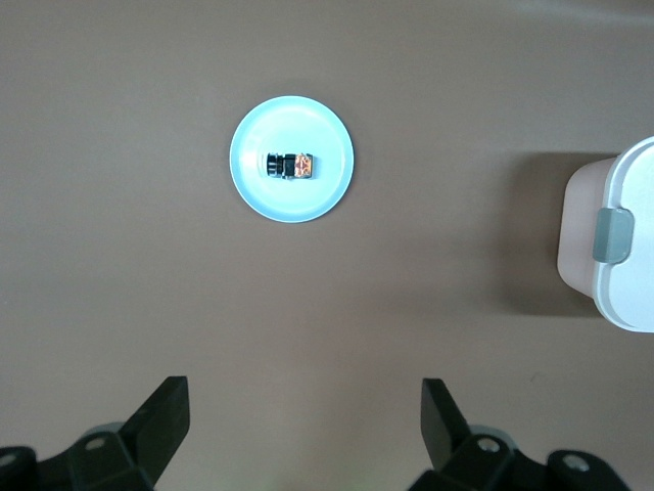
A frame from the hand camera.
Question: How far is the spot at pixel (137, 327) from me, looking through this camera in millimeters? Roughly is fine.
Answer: 648

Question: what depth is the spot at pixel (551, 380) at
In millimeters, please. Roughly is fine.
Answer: 651

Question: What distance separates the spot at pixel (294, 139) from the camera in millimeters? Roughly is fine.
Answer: 598

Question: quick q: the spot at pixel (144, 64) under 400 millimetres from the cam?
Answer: no

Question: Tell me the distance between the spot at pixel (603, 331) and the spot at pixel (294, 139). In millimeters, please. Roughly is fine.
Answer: 582

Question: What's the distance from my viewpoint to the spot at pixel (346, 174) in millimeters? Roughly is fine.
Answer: 596

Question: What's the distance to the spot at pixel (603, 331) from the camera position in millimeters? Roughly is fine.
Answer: 638

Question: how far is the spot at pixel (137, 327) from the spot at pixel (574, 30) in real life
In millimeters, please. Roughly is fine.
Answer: 813

